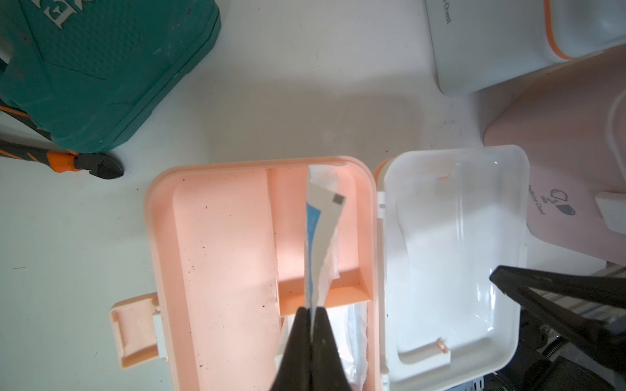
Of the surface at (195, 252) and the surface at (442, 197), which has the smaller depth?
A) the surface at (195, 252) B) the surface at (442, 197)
A)
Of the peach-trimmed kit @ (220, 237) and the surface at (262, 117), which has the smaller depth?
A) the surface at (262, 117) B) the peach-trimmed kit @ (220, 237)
B)
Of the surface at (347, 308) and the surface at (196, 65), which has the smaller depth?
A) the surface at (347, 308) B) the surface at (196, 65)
A)
